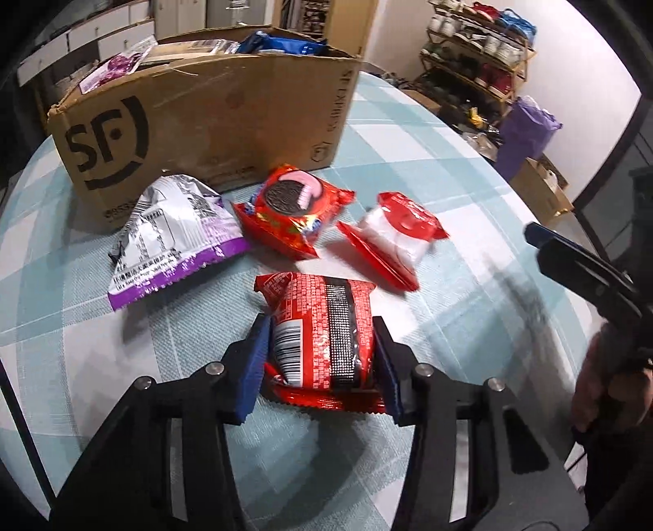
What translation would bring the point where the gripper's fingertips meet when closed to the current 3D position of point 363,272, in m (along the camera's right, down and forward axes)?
(0.032, -0.025, 0.051)

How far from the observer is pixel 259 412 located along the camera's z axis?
12.2 centimetres

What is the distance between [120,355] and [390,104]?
1.686 ft

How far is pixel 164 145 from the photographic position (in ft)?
0.415

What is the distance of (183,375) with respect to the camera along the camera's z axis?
12.3 centimetres

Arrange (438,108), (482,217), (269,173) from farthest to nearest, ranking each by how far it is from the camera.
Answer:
(438,108) → (482,217) → (269,173)

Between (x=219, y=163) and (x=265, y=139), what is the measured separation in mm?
38

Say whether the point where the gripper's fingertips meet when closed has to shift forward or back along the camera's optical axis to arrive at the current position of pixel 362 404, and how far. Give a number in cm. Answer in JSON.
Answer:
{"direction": "back", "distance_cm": 3.6}

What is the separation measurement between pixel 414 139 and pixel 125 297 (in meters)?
0.383

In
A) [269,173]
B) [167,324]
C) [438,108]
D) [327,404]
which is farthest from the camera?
[438,108]

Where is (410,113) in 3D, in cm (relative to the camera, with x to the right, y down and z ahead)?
(16.6, -26.8, 38.7)

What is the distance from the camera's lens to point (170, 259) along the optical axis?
10.9cm

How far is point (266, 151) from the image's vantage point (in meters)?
0.175

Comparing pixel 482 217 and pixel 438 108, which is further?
pixel 438 108

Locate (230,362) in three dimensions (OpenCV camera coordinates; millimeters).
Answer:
(-31, 36, 78)

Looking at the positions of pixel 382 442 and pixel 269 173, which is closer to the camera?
pixel 382 442

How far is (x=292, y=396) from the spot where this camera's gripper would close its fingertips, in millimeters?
43

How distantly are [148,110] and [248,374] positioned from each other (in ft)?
0.484

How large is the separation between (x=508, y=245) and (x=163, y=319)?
346mm

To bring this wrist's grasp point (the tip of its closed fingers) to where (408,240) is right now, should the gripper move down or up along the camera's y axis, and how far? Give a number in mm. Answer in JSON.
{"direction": "up", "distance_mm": 47}

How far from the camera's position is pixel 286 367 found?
94 mm

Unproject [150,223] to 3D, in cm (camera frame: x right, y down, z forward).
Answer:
(-8.8, -1.8, 10.8)

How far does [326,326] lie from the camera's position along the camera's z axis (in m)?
0.102

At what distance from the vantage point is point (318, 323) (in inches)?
4.06

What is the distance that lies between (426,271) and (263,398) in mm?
156

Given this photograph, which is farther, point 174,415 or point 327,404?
point 327,404

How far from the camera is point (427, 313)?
0.577ft
